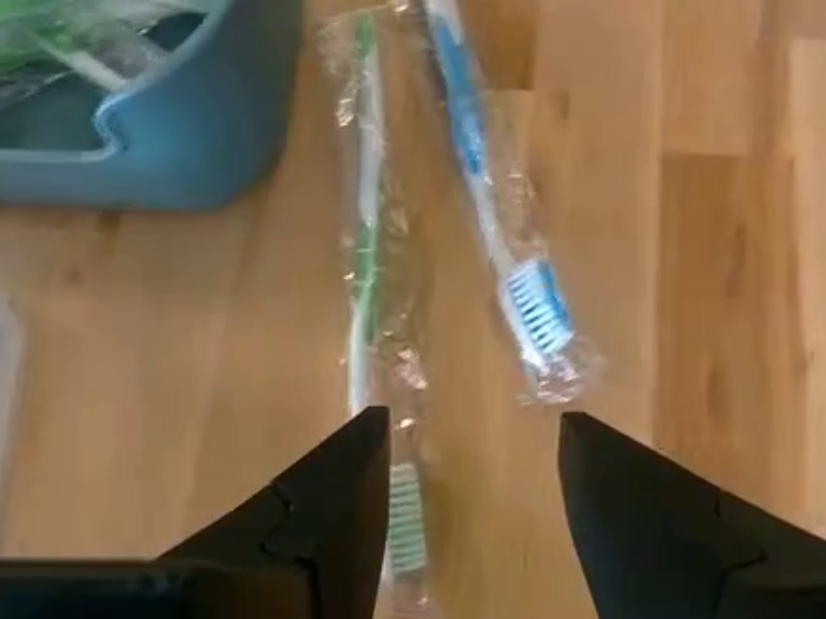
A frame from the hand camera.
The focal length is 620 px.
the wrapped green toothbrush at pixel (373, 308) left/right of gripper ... left
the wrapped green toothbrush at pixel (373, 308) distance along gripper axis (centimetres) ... 8.8
